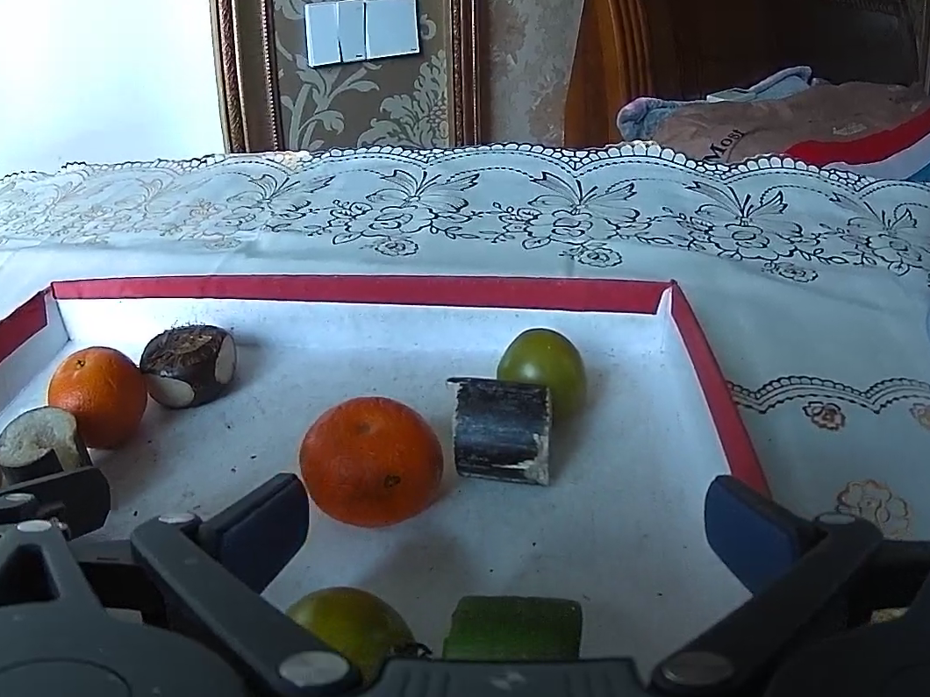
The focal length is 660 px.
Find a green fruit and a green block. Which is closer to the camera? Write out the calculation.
Green fruit: at (542, 354), depth: about 23.0 cm
Green block: at (489, 627), depth: about 13.4 cm
Compare the depths: 13.4 < 23.0
Closer to the camera: green block
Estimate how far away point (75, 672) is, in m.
0.047
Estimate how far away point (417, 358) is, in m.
0.282
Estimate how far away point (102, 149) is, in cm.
73.4
